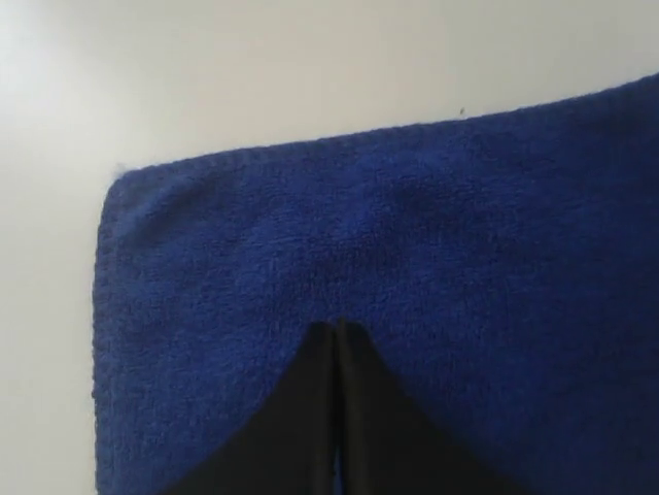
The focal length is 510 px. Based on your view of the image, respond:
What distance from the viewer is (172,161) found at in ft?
0.51

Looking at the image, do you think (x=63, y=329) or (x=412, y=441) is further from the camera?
(x=63, y=329)

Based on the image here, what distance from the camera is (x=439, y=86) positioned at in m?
0.15

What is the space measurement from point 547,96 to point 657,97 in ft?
0.10

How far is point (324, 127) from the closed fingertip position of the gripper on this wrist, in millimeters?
71

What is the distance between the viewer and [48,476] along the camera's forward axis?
0.423 feet

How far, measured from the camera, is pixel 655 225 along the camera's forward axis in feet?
0.44

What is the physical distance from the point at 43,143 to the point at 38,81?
23 mm

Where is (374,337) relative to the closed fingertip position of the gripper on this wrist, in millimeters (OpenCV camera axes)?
(10, -4, 7)

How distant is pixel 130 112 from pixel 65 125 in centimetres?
2.1

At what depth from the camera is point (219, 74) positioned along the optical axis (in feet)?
0.53

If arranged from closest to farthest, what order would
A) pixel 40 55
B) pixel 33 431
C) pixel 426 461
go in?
pixel 426 461
pixel 33 431
pixel 40 55

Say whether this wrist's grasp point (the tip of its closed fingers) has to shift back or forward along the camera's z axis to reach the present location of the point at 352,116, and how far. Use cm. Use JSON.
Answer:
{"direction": "forward", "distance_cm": 3.5}

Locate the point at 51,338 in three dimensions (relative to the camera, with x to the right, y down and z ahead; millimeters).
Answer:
(-75, 31, 140)

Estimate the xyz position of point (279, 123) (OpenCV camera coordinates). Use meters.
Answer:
(-0.015, -0.031, 0.155)

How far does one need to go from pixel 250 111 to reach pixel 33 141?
2.69 inches

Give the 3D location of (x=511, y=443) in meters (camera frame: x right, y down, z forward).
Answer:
(0.042, 0.050, 0.118)

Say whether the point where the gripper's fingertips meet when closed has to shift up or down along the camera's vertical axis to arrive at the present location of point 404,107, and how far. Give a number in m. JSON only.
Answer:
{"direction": "up", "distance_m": 0.067}

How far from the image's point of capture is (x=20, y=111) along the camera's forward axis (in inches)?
6.42

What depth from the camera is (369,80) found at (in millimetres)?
157

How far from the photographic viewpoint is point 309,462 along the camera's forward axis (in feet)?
0.21

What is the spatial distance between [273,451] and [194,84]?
12.5 cm

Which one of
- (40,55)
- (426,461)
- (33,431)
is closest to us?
(426,461)

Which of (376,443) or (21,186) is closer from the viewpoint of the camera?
(376,443)

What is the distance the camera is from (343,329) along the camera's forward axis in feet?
0.37

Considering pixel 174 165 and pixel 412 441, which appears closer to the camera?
pixel 412 441

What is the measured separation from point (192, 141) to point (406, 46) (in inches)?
2.86
